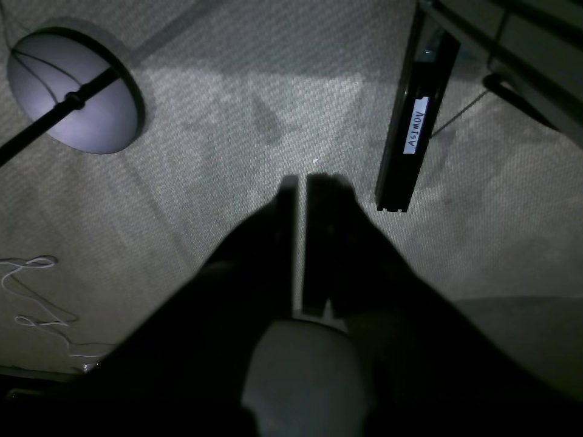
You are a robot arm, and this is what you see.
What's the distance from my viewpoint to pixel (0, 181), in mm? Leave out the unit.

702

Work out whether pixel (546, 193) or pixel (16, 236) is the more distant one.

pixel (16, 236)

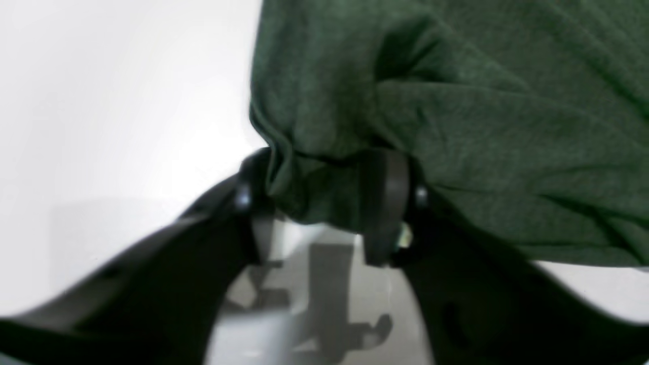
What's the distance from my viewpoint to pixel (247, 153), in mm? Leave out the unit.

113

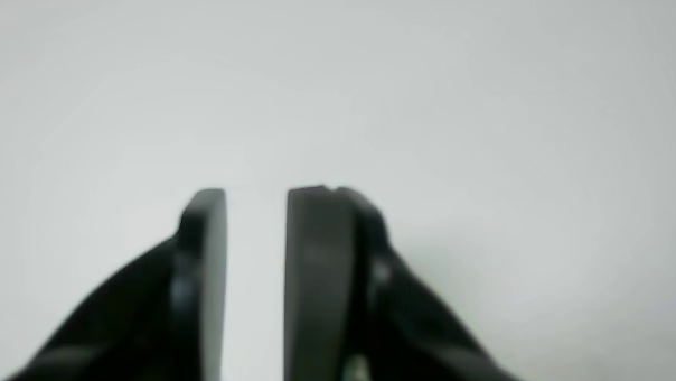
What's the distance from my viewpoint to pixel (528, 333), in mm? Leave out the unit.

187

